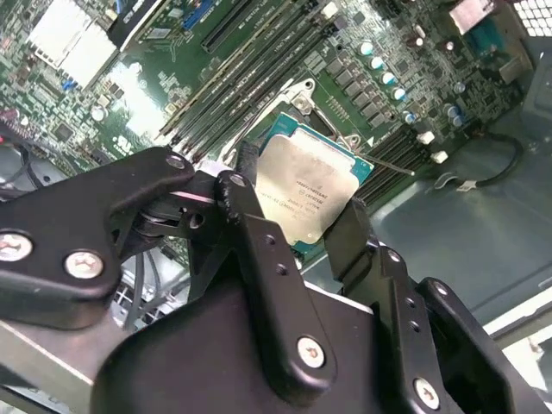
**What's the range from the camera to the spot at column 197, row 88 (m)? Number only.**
0.250

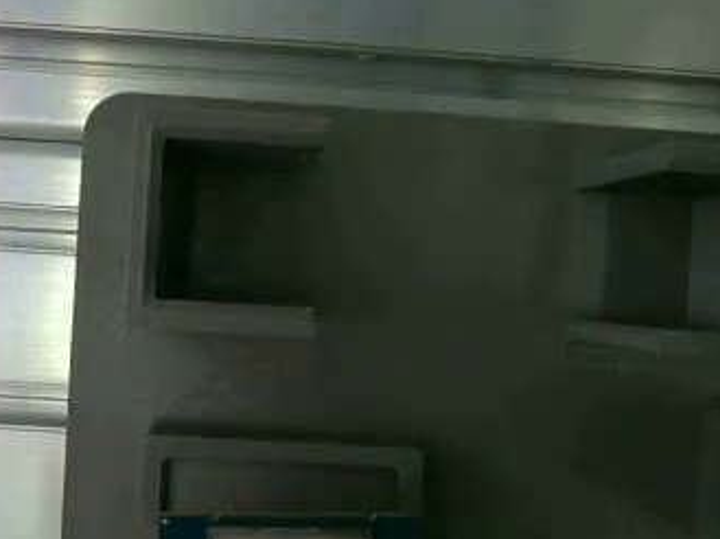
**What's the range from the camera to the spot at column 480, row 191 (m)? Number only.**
0.194

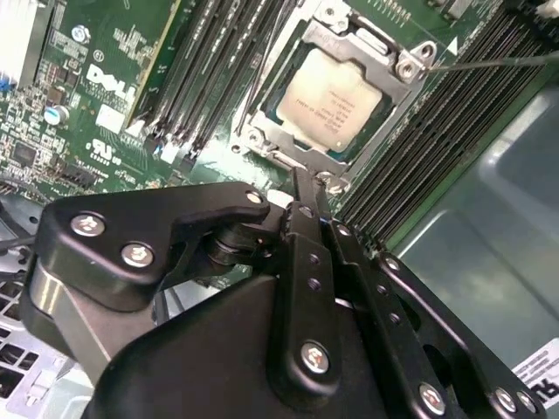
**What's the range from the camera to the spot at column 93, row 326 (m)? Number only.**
0.062

